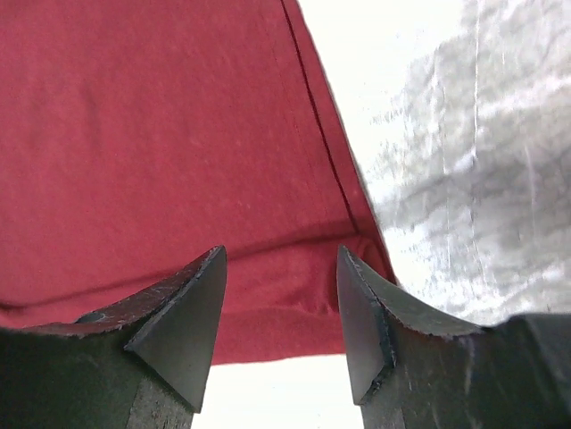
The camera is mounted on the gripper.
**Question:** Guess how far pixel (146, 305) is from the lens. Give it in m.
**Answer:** 0.086 metres.

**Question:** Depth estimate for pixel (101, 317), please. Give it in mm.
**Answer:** 76 millimetres.

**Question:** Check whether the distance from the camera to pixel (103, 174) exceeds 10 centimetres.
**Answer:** Yes.

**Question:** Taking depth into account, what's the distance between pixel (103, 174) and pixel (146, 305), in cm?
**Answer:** 22.7 centimetres.

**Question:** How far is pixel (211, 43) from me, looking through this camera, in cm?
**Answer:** 21.0 centimetres.

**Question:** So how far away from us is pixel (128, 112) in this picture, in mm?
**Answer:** 251 millimetres.

